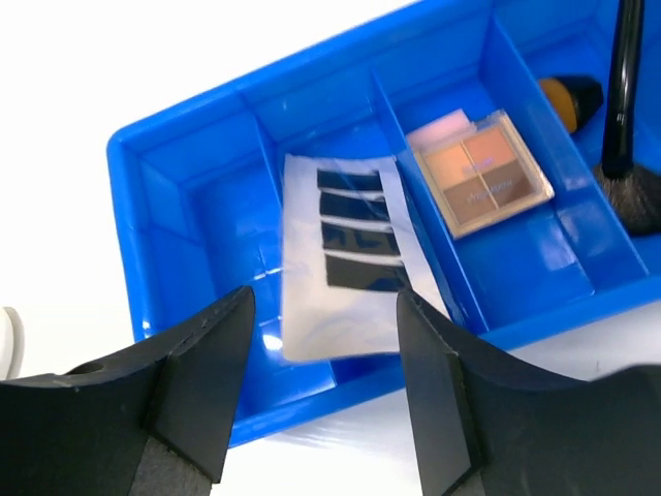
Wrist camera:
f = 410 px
<question>how far forward must the claw go to be level with the rectangular palette at <484, 176>
Report lengths in inches. Roughly is fine.</question>
<answer>5</answer>
<question>What's the sideways correction so the jaws line up with the black brush at <620, 104>? Report lengths in inches. Roughly is fine. Use signs: + is left.</question>
<answer>-7</answer>
<question>left or right to line up w/ the rectangular palette at <484, 176>?</question>
<answer>right</answer>
<question>My fingers vs the blue tray at <187, 196>: how far apart, left to right? Report lengths in inches. Roughly is fine. Use signs: + is left.</question>
<answer>+4</answer>
<question>How far should I advance the hand so its fingertips are level with the black brush at <620, 104>? Report lengths in inches. Roughly is fine.</question>
<answer>5</answer>
<question>how far ahead of the gripper tips is the blue tray at <187, 196> along its axis
Report lengths in inches. Roughly is fine.</question>
<answer>6</answer>
